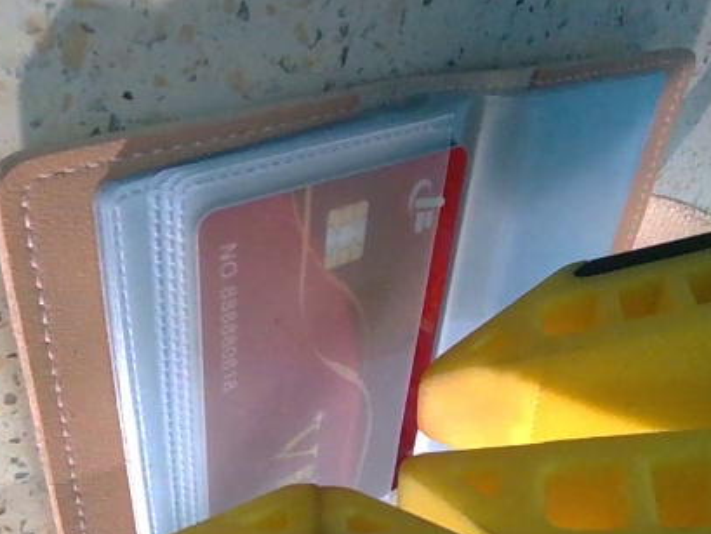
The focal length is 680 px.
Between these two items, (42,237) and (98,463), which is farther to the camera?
(98,463)

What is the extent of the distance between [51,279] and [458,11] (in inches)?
3.28

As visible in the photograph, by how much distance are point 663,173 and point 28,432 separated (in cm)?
19.2

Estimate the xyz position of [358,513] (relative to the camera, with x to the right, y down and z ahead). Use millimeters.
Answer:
(0, 30, 81)

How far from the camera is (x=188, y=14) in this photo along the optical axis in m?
0.089

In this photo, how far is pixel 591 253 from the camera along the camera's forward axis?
0.559ft

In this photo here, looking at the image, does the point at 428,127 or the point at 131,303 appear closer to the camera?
the point at 131,303

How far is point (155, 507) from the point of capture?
0.111 metres

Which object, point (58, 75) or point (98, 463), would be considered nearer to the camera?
point (58, 75)

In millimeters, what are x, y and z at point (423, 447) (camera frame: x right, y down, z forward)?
(15, 41, 155)

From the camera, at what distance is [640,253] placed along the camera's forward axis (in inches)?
4.90

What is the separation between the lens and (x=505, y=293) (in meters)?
0.151

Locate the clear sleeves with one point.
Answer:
[143,312]

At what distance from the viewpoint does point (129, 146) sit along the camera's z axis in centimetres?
8.7

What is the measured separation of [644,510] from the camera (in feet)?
0.268

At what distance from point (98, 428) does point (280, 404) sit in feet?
0.099

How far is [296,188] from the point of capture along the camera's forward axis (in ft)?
0.323

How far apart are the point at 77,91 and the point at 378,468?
98mm
